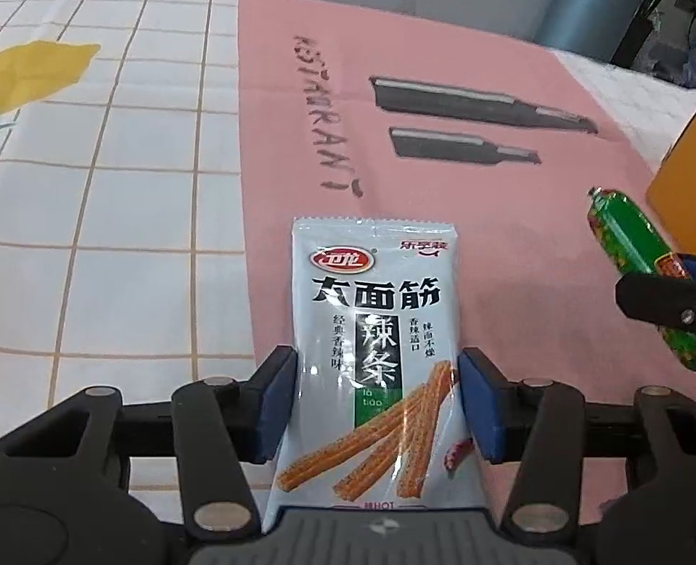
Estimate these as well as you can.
**Could you check which is nearer to the camera, the surface at 395,464 or the surface at 280,199?
A: the surface at 395,464 B: the surface at 280,199**
A

**For this image, determine the depth of the surface at 281,213.
A: 150 millimetres B: 97 millimetres C: 356 millimetres D: 231 millimetres**
D

**Does the surface at 212,420 sit beyond the 50 millimetres mark from the camera?
A: Yes B: No**
A

**Along the viewing direction, how far away is the surface at 172,336?
A: 311 millimetres B: 179 millimetres C: 539 millimetres**
B

**Pick the farther one: the surface at 231,320 or the surface at 129,111.
A: the surface at 129,111 B: the surface at 231,320**
A

